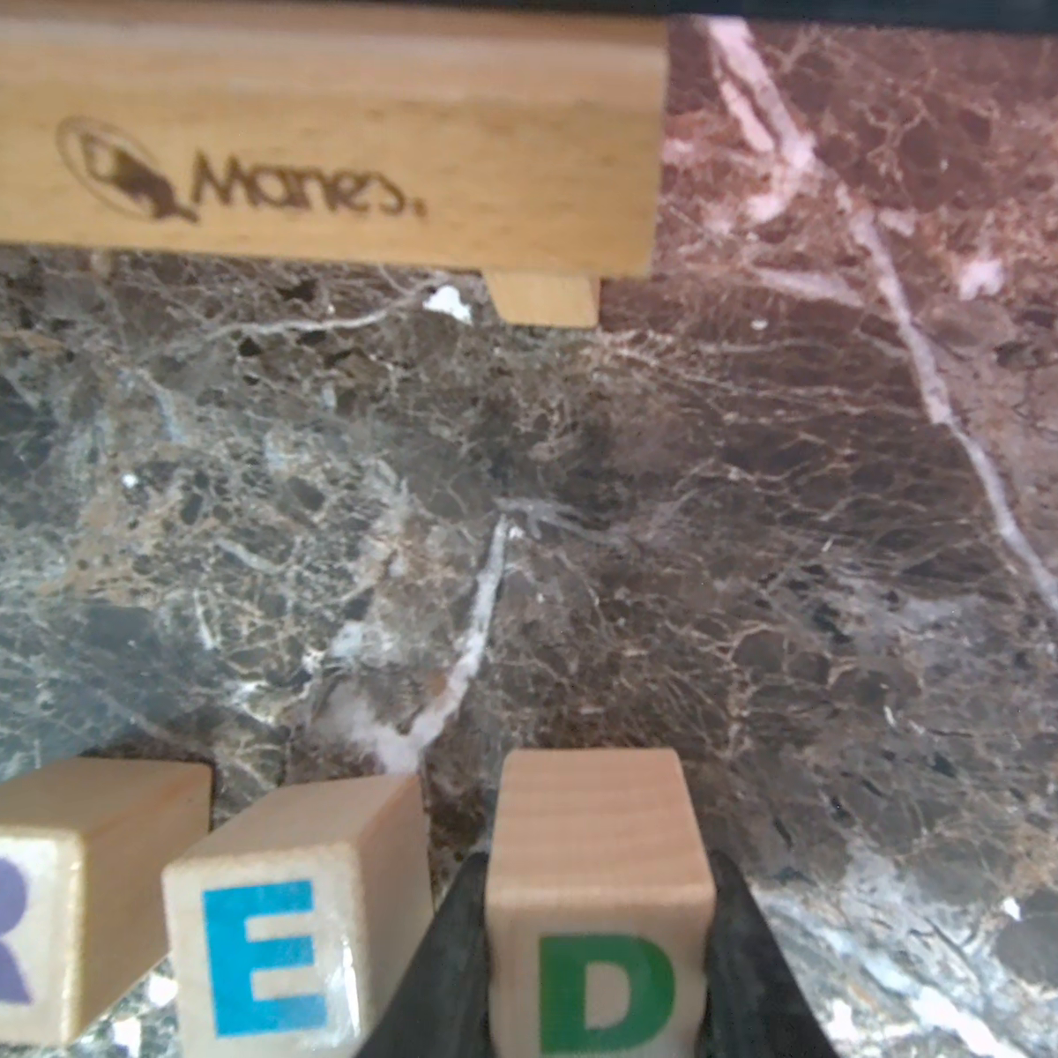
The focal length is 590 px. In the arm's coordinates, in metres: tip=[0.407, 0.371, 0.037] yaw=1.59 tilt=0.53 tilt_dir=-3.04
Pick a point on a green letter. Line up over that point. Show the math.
Green letter: at (574, 953)
Going straight down, the gripper lands at: (596, 881)
Offset right in the image ≈ -0.002 m
Offset up in the image ≈ 0.000 m
Image right, in the arm's axes = (cos(yaw), sin(yaw)) = (cos(1.59), sin(1.59)) = (-0.019, 1.000)
Image up, in the arm's axes = (-sin(yaw), cos(yaw)) = (-1.000, -0.019)
Move = offset right × image right + offset up × image up = -0.002 × (-0.019, 1.000) + 0.000 × (-1.000, -0.019) = (0.000, -0.002) m
Target = tip + move = (0.407, 0.371) + (0.000, -0.002) = (0.407, 0.369) m
Length of the move = √(0.000² + (-0.002)²) = 0.002 m
Lined up to begin with (within 0.02 m)? 0.002 < 0.02, so yes
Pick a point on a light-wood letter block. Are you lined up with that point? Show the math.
Light-wood letter block: at (597, 905)
Going straight down, the gripper lands at: (596, 881)
Offset right in the image ≈ 0.001 m
Offset up in the image ≈ 0.006 m (measured parallel to the ground, though from here the point appears below the landing spot)
Image right, in the arm's axes = (cos(yaw), sin(yaw)) = (cos(1.59), sin(1.59)) = (-0.019, 1.000)
Image up, in the arm's axes = (-sin(yaw), cos(yaw)) = (-1.000, -0.019)
Move = offset right × image right + offset up × image up = 0.001 × (-0.019, 1.000) + 0.006 × (-1.000, -0.019) = (-0.006, 0.001) m
Target = tip + move = (0.407, 0.371) + (-0.006, 0.001) = (0.401, 0.372) m
Length of the move = √((-0.006)² + 0.001²) = 0.006 m
Lined up (within 0.02 m)? 0.006 < 0.02, so yes
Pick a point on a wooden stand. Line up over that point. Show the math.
Wooden stand: at (209, 126)
Going straight down, the gripper lands at: (596, 881)
Offset right in the image ≈ -0.036 m
Offset up in the image ≈ 0.086 m
Image right, in the arm's axes = (cos(yaw), sin(yaw)) = (cos(1.59), sin(1.59)) = (-0.019, 1.000)
Image up, in the arm's axes = (-sin(yaw), cos(yaw)) = (-1.000, -0.019)
Move = offset right × image right + offset up × image up = -0.036 × (-0.019, 1.000) + 0.086 × (-1.000, -0.019) = (-0.085, -0.038) m
Target = tip + move = (0.407, 0.371) + (-0.085, -0.038) = (0.322, 0.333) m
Length of the move = √((-0.085)² + (-0.038)²) = 0.093 m
Lined up to begin with (within 0.02 m)? 0.093 ≥ 0.02, so no
